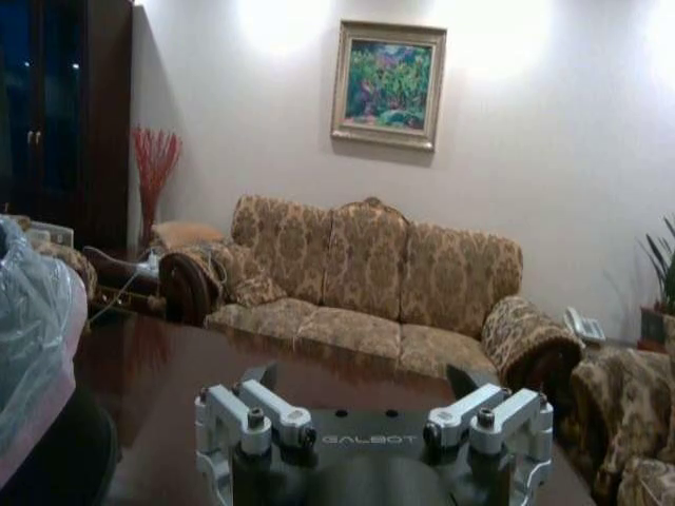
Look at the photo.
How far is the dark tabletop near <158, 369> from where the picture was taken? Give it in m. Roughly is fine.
1.2 m
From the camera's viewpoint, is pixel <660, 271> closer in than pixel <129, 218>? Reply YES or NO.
YES
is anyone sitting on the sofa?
No, it's empty.
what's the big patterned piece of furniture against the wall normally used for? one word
Sitting
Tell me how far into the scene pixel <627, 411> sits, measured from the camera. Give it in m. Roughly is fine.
1.3 m
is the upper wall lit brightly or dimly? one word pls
Brightly
